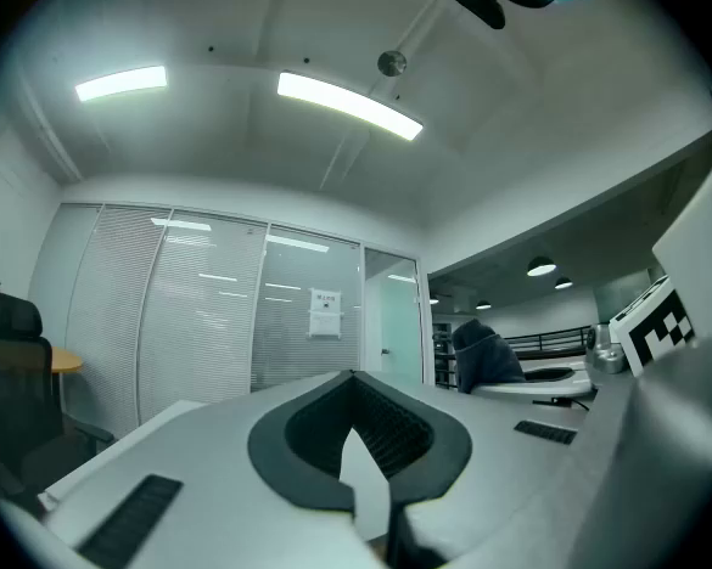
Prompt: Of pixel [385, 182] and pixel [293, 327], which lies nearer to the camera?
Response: I'd say pixel [293, 327].

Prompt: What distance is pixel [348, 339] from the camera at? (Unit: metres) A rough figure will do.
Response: Close to 2.0 metres.

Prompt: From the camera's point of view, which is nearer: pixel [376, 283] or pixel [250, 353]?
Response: It's pixel [250, 353].

